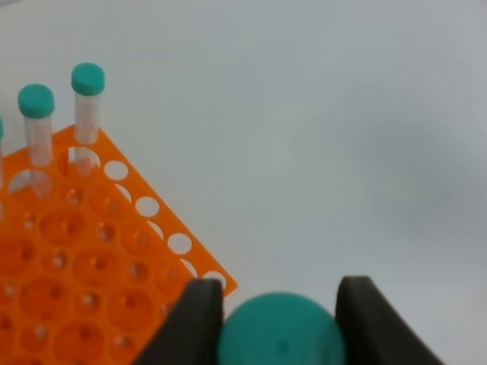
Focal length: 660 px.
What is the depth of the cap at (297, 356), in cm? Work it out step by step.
True size ≈ 2.1 cm
Opposite edges: (217, 356), (347, 356)
Size in pixels = 347 - 217 = 130 px
Depth = focal length × true size / size in pixels = 660 × 2.1 / 130 = 10.7 cm
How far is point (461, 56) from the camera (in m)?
0.67
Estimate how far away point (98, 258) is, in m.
0.43
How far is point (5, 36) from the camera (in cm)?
55.3
